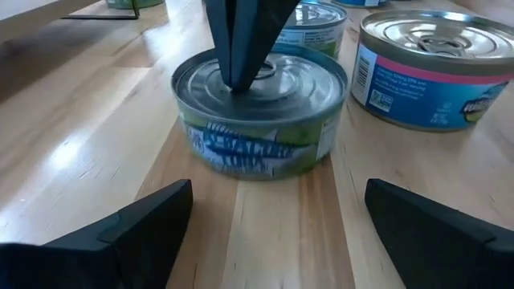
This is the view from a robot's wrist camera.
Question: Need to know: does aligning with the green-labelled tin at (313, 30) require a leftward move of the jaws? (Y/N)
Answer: N.

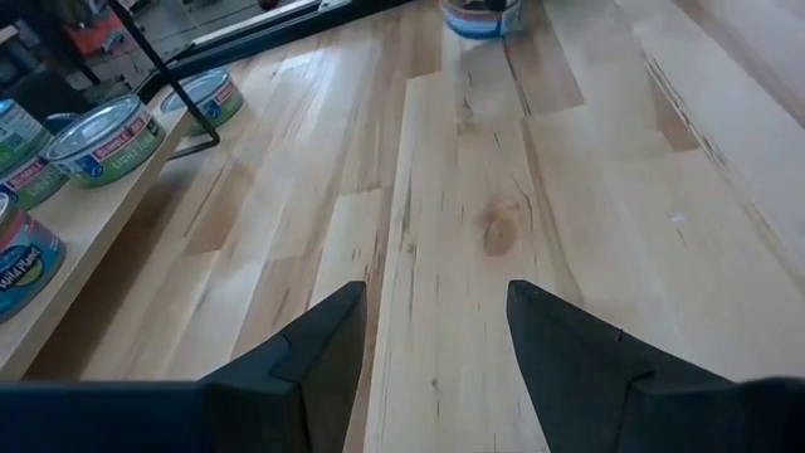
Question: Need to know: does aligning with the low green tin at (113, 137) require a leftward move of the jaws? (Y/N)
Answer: Y.

